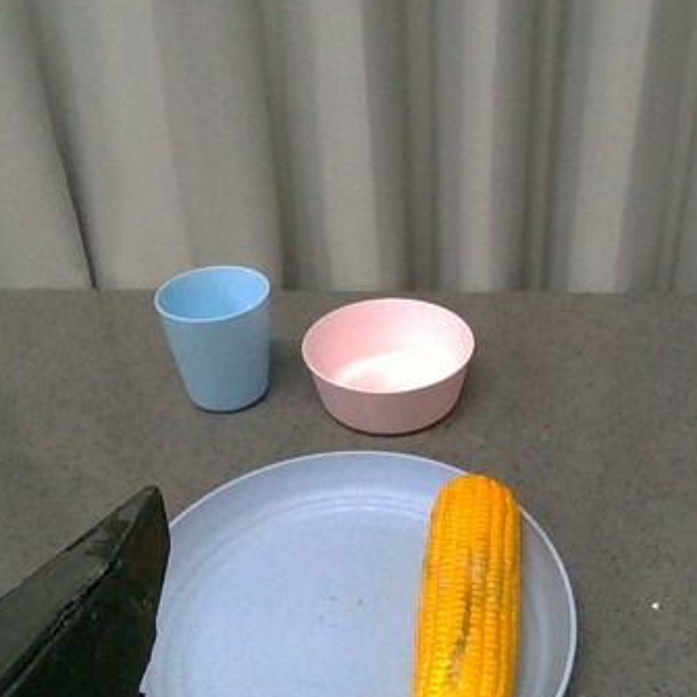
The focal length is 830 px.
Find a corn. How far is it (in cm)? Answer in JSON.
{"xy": [467, 654], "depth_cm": 36.0}
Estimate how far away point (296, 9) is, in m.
0.644
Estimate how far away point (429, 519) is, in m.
0.479
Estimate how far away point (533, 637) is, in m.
0.399
